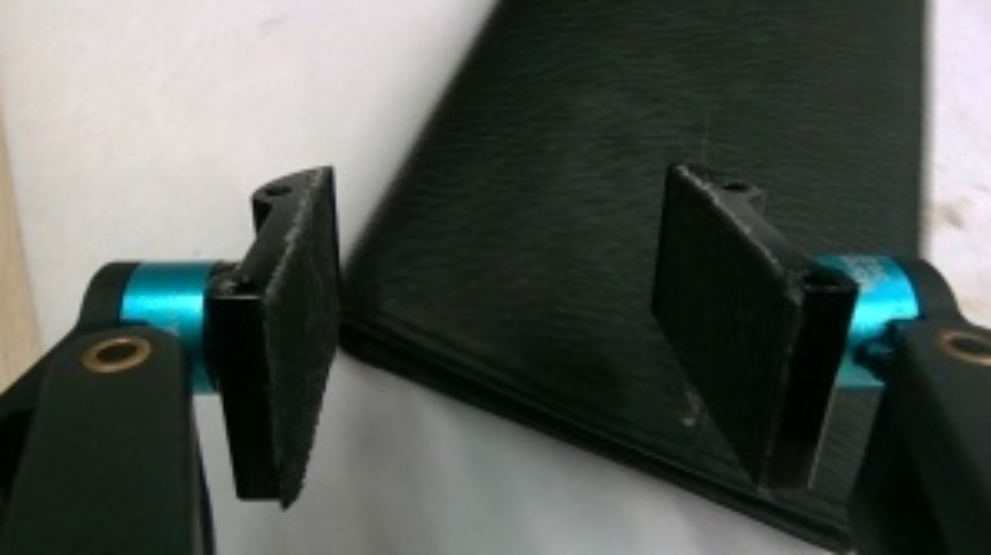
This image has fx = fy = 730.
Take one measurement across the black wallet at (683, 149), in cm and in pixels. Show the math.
Physical span ≈ 10.5 cm
Opposite edges: (466, 62), (916, 243)
Span in the image = √((916 − 466)² + (243 − 62)²) = 485 px
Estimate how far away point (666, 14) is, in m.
0.182
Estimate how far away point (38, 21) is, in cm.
16.4
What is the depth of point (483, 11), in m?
0.183
